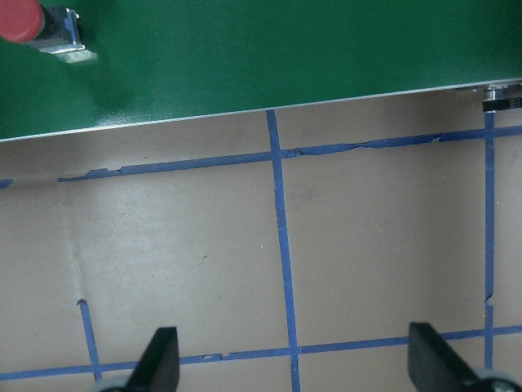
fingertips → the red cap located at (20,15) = 11 in
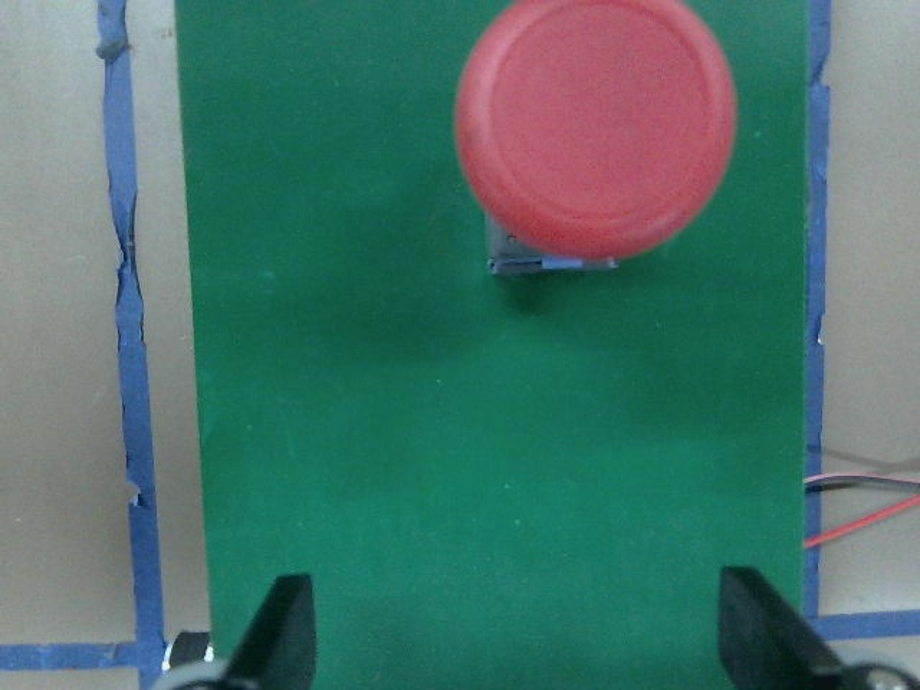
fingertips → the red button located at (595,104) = 4 in
